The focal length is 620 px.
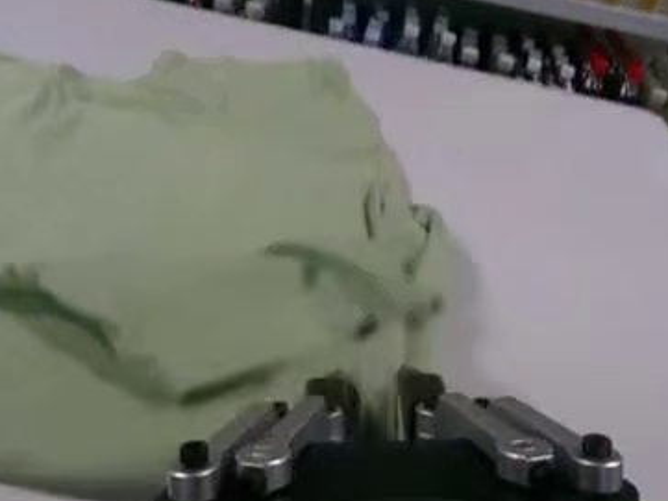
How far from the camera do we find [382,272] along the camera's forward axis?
1.089ft

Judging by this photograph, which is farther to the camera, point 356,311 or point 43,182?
point 43,182

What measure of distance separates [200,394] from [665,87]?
4.655ft

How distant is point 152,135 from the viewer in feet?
1.444

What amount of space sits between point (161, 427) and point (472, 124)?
15.21 inches

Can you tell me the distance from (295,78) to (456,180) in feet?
0.597

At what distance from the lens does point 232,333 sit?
0.986 feet

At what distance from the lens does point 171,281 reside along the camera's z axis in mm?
326

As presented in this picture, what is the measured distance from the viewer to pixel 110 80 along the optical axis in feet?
1.624

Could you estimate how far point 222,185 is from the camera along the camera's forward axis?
406mm

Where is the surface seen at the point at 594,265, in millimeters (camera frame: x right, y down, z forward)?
(179, 10, 412)

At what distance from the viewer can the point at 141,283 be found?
12.66 inches

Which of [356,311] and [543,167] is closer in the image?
[356,311]

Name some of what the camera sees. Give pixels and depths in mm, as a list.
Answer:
- shirt (37,222): 354 mm

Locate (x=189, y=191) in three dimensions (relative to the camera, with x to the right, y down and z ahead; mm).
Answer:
(-92, -38, 395)

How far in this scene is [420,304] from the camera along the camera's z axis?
0.320m

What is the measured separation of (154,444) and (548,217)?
1.035 ft
